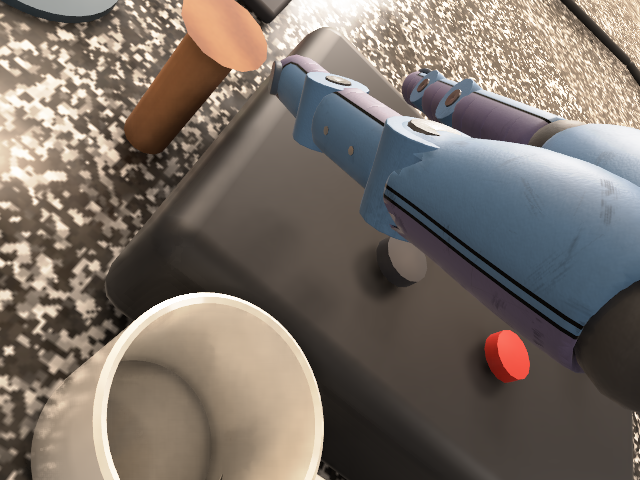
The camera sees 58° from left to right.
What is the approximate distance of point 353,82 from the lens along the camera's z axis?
6.02 inches

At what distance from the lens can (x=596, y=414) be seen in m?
0.349

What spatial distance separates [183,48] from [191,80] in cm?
1.5

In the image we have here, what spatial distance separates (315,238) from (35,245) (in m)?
0.128

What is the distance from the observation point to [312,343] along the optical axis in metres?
0.241

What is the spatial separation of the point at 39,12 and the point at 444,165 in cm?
28.8

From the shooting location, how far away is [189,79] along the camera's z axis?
273mm

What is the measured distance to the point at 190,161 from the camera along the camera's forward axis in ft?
1.110

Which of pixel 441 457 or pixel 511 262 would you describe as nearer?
pixel 511 262

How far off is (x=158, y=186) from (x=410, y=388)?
17.1 centimetres

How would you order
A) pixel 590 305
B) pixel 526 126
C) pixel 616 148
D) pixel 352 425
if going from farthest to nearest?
pixel 352 425 > pixel 526 126 > pixel 616 148 > pixel 590 305

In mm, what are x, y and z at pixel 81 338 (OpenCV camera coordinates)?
(-107, 44, 262)

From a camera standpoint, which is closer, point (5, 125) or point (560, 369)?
point (5, 125)

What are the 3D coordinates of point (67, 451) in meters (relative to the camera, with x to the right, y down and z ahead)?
(-0.082, 0.069, 0.189)

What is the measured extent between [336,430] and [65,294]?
139 millimetres

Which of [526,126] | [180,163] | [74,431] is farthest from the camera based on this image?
[180,163]

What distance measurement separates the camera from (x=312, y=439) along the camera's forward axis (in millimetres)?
216

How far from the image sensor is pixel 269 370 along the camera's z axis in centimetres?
23.7

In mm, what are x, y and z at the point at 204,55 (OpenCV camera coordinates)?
(-52, -83, 260)

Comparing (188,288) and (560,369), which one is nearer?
(188,288)

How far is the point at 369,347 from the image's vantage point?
0.842 feet

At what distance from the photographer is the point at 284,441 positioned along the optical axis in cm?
22.9

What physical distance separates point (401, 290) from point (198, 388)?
0.108m
